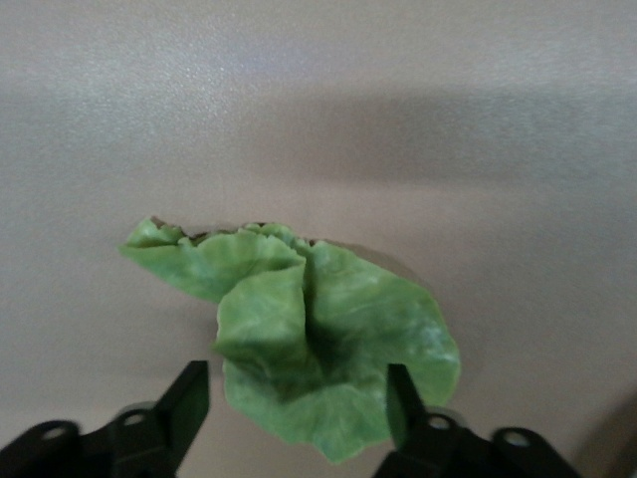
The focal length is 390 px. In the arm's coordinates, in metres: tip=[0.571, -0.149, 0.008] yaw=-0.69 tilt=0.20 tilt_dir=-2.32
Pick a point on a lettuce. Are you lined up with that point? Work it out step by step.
Lettuce: at (310, 344)
Spot straight below the gripper: (297, 389)
Error right in the picture ≈ 0.006 m
Error up in the picture ≈ 0.021 m
Picture right, in the arm's axes = (cos(yaw), sin(yaw)) = (cos(-0.69), sin(-0.69)) = (0.771, -0.637)
Picture up, in the arm's axes = (-sin(yaw), cos(yaw)) = (0.637, 0.771)
Move = error right × picture right + error up × picture up = 0.006 × (0.771, -0.637) + 0.021 × (0.637, 0.771) = (0.018, 0.012) m
New position = tip + move = (0.571, -0.149) + (0.018, 0.012) = (0.589, -0.137) m
Length of the move = √(0.018² + 0.012²) = 0.022 m
Lined up (within 0.02 m)? 0.022 ≥ 0.02, so no
